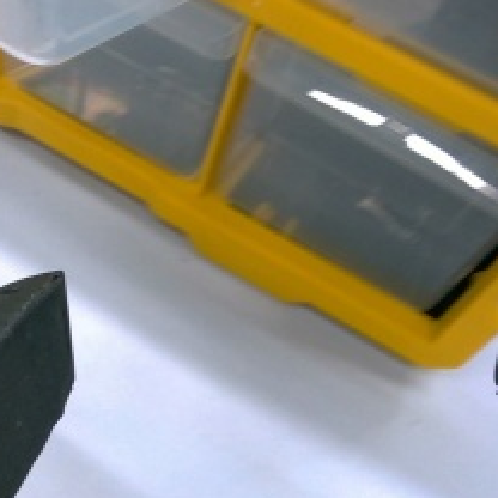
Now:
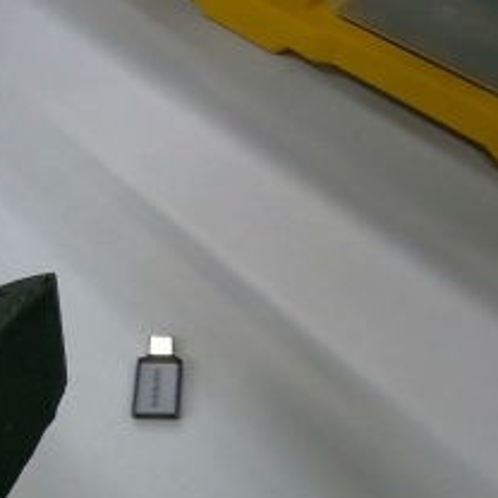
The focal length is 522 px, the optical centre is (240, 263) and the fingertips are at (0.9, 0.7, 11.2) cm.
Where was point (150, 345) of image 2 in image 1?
out of view
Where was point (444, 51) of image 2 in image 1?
[105, 124]
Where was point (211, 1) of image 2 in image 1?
out of view
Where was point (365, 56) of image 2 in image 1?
[42, 124]
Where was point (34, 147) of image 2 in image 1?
out of view
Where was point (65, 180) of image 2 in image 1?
out of view
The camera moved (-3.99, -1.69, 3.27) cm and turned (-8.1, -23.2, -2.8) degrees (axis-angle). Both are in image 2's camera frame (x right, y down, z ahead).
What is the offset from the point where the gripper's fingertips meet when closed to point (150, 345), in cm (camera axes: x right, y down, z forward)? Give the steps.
Same point in image 1: out of view, so can't triangulate
Estimated depth ~ 16.9 cm
Right of the camera = (x - centre x) * depth / focal length = (150 - 240) * 16.9 / 522 = -2.9 cm
Down from the camera = (y - centre y) * depth / focal length = (345 - 263) * 16.9 / 522 = 2.7 cm
Offset = (right, down, depth) - fingertips = (-2.9, 2.7, 16.9) - (0.9, 0.7, 11.2) = (-3.8, 2.0, 5.7) cm
Between the fingers? no
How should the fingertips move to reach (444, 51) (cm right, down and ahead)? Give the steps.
Same point in image 1: (105, 124)
Lens distortion: small
Without the rotation = (105, 124) rotated by (8.1, 23.2, 2.8) degrees = (328, 42)
Disparity in x = 328 - 444 = -116 px
Pixels from centre = 328 - 240 = 88 px
Depth = (focal length * move right - pixels from centre * move ahead) / disparity = (522 * (-3.99) - 88 * 3.27) / (-116) = (-2082.78 - 287.76) / (-116) = -2370.54 / (-116) = 20.4 cm
Right of the camera = (x - centre x) * depth / focal length = (444 - 240) * 20.4 / 522 = 8.0 cm
Down from the camera = (y - centre y) * depth / focal length = (51 - 263) * 20.4 / 522 = -8.3 cm
Offset = (right, down, depth) - fingertips = (8.0, -8.3, 20.4) - (0.9, 0.7, 11.2) = (7.1, -9.0, 9.2) cm
Between the fingers? no
